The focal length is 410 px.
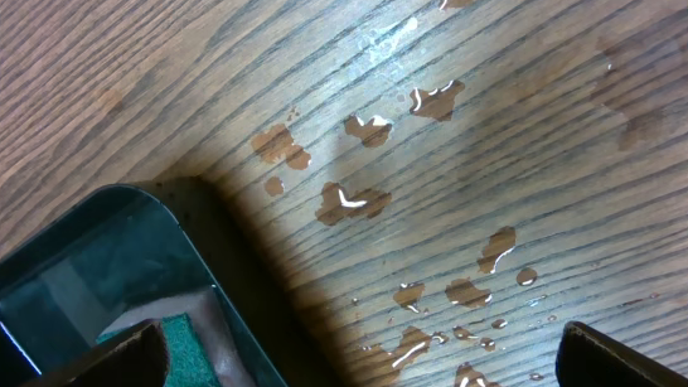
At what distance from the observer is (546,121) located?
0.508 feet

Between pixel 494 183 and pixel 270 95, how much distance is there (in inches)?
4.01

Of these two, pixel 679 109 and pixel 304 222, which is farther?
pixel 304 222

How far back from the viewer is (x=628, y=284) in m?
0.164

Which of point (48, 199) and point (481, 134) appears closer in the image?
point (481, 134)

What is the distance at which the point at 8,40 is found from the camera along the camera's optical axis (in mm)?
200

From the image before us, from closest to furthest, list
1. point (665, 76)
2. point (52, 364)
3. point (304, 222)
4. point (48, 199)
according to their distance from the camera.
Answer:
point (665, 76) < point (304, 222) < point (48, 199) < point (52, 364)

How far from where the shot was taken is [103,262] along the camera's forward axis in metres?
0.220

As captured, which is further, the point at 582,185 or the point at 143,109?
the point at 143,109

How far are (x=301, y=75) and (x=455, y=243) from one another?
9.8 centimetres

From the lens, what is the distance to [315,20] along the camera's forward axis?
165 millimetres

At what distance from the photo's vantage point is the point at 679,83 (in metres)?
0.141

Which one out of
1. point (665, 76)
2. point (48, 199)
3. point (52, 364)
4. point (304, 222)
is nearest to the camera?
point (665, 76)

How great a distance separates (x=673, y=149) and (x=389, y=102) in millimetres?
109

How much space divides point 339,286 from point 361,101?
0.087 m

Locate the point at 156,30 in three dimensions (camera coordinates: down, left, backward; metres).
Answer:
(-0.071, 0.082, -0.181)

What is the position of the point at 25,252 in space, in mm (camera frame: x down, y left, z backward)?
(27, 143, -188)

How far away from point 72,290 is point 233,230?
0.111 meters

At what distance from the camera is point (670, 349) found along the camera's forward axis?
6.58 inches

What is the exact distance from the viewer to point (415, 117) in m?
0.166

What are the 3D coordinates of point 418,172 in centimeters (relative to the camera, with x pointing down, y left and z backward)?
(-0.9, -3.2, -17.2)

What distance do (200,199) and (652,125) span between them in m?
0.182

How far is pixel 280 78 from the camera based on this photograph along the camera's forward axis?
0.175 meters
